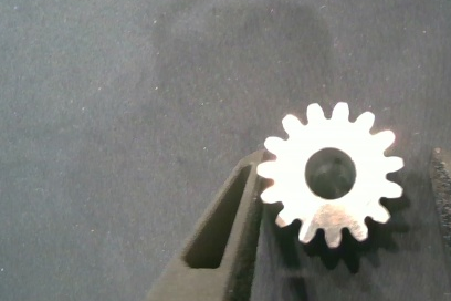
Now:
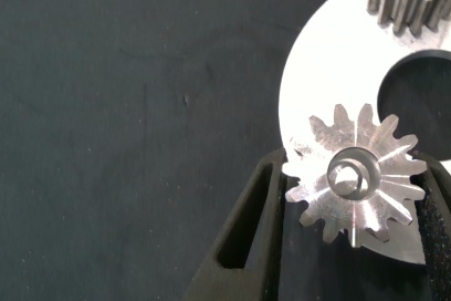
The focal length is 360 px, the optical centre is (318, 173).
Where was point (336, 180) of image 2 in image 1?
moved
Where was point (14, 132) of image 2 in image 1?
out of view
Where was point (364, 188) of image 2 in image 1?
moved
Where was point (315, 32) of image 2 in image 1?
out of view
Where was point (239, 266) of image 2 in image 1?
on the gripper
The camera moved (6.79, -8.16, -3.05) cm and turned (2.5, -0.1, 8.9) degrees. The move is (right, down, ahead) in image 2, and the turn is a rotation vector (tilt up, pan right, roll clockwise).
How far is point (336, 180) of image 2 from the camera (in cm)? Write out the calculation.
In image 1: it moved, so can't triangulate
Estimated depth: about 9.9 cm
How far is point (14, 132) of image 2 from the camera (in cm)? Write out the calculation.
In image 1: out of view, so can't triangulate
Estimated depth: about 17.6 cm
